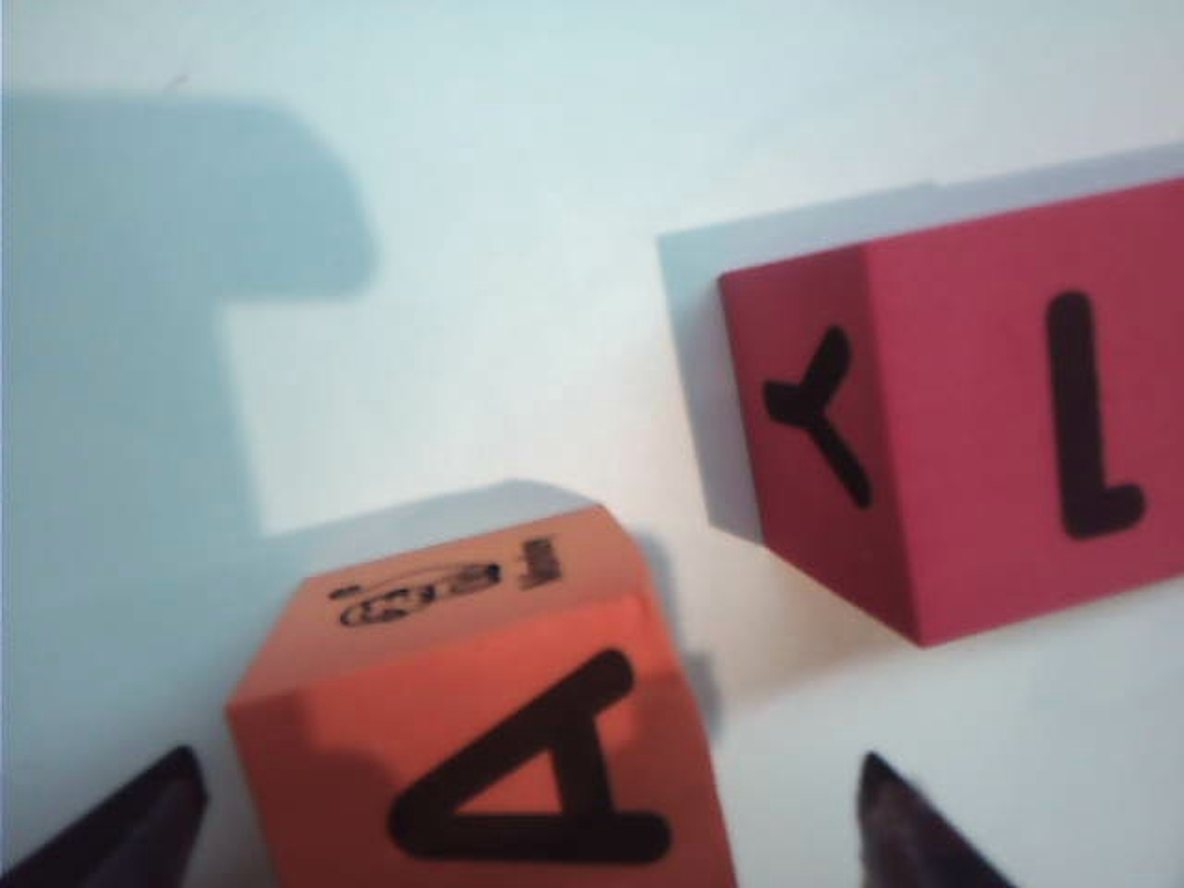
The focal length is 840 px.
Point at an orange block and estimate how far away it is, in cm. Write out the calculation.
Position in the image: (467, 713)
Edges: (255, 796), (686, 690)
Size in pixels = √((686 - 255)² + (796 - 690)²) = 444 px
True size ≈ 4.7 cm
Distance from the camera = focal length × true size / size in pixels = 840 × 4.7 / 444 = 8.9 cm
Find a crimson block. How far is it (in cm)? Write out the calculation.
Position in the image: (964, 389)
Edges: (947, 227), (1025, 617)
Size in pixels = √((1025 - 947)² + (617 - 227)²) = 398 px
True size ≈ 4.8 cm
Distance from the camera = focal length × true size / size in pixels = 840 × 4.8 / 398 = 10.1 cm
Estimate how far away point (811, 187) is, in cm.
14.3
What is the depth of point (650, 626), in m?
0.095
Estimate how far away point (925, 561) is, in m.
0.100
